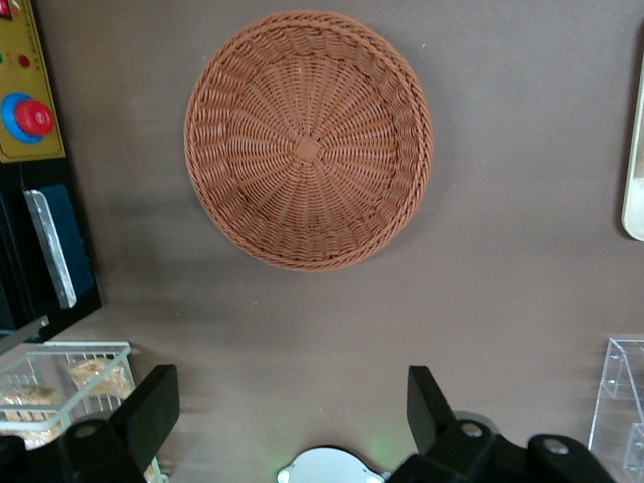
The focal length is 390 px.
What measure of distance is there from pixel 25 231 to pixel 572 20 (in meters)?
0.67

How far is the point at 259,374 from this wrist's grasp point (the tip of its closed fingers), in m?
0.51

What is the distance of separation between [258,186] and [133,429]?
42.4cm

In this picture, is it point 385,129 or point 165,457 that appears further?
point 165,457

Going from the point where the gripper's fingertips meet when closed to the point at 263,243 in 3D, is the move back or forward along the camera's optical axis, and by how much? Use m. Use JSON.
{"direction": "forward", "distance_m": 0.349}

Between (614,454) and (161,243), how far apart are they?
751mm

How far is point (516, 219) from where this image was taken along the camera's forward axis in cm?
49.4

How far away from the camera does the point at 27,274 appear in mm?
473

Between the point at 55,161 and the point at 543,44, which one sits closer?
the point at 543,44

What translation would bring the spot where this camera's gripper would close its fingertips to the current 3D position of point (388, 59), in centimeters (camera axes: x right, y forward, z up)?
(7.9, 24.0, 24.7)

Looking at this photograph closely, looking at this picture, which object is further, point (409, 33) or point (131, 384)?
point (131, 384)

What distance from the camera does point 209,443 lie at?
0.70 meters

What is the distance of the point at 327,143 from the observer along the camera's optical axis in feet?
1.58

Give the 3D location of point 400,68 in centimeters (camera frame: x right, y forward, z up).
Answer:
(7.9, 40.6, 18.6)

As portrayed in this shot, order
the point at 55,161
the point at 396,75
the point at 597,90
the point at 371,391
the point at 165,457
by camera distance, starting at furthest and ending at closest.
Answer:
the point at 165,457 → the point at 371,391 → the point at 55,161 → the point at 597,90 → the point at 396,75

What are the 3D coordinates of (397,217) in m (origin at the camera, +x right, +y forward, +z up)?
(0.085, 0.457, 0.034)

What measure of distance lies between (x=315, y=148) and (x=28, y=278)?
0.39 meters

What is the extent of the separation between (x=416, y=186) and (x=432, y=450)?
0.37 meters

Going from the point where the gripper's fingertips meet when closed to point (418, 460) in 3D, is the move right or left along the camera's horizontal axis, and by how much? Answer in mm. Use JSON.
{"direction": "right", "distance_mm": 33}

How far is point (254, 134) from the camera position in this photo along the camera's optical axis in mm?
495

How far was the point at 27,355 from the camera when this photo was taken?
664mm

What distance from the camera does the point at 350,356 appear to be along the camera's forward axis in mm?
599

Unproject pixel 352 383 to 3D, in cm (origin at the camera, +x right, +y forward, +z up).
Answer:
(4.4, 61.6, -21.7)

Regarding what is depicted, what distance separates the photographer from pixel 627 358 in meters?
0.53

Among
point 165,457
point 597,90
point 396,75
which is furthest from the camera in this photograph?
point 165,457

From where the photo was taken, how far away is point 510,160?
1.548 ft

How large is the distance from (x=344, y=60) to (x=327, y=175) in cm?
13.4
